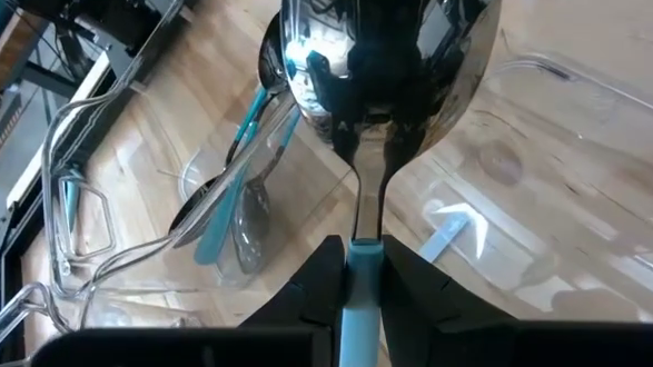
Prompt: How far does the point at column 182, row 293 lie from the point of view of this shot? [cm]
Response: 29cm.

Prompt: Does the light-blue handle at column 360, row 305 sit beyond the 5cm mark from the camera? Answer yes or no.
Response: Yes.

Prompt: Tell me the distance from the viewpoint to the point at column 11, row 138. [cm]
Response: 344cm.

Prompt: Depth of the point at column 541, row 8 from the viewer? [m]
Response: 0.20m.

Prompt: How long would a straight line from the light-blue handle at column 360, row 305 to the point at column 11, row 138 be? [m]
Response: 4.54m.

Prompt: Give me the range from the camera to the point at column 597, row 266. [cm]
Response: 15cm.

